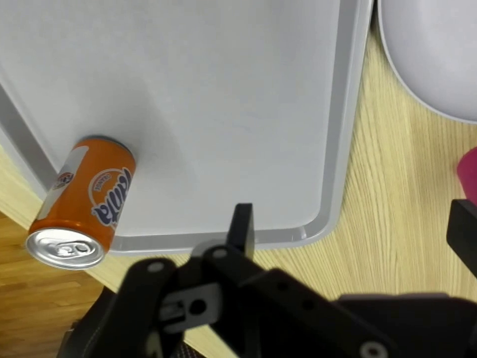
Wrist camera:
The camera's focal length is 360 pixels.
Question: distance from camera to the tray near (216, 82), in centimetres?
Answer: It's roughly 29.7 cm from the lens.

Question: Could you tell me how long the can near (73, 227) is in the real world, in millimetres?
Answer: Maybe 114 mm.

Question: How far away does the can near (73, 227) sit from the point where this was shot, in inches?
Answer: About 10.3 in.

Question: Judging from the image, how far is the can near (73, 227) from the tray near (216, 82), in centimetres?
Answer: Best guess: 15.3 cm.

